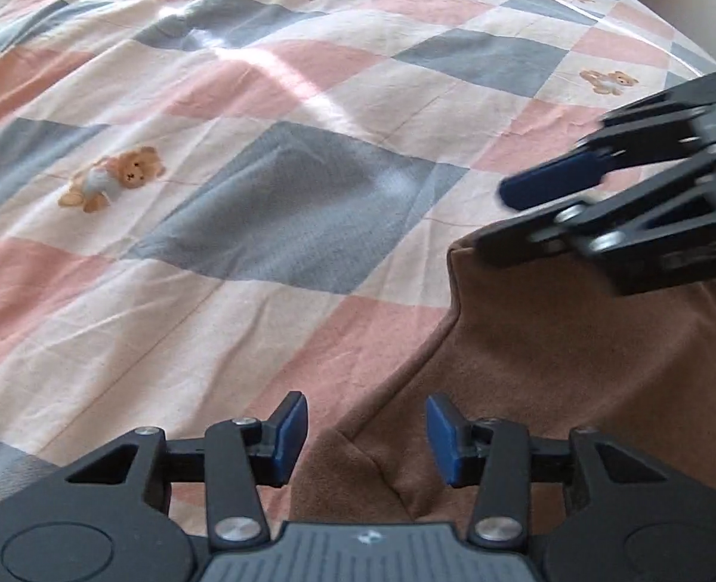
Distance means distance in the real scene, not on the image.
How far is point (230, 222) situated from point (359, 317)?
9.4 centimetres

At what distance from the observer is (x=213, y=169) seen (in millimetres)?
268

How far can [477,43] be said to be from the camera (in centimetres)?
41.4

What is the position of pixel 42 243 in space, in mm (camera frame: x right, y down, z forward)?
(-195, -30, 226)

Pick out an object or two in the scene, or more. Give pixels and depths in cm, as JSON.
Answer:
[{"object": "brown garment", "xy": [586, 378], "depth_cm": 20.8}]

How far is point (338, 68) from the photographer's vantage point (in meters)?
0.334

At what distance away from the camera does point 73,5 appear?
0.381 metres

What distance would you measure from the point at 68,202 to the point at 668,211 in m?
0.316

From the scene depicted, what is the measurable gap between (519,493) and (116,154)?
30.8cm

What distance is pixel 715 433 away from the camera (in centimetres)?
19.5

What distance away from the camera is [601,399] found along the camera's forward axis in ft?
0.661

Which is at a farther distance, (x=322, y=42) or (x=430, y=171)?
(x=322, y=42)

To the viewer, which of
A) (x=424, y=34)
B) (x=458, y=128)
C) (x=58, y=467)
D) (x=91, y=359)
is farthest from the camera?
(x=424, y=34)

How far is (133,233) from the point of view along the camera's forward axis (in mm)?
239

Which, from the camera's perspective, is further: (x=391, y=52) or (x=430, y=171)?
(x=391, y=52)

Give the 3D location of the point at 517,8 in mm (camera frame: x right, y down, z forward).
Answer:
(215, -389, 497)

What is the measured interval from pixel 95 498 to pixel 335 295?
18.2 centimetres

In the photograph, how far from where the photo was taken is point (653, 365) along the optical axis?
0.713 feet
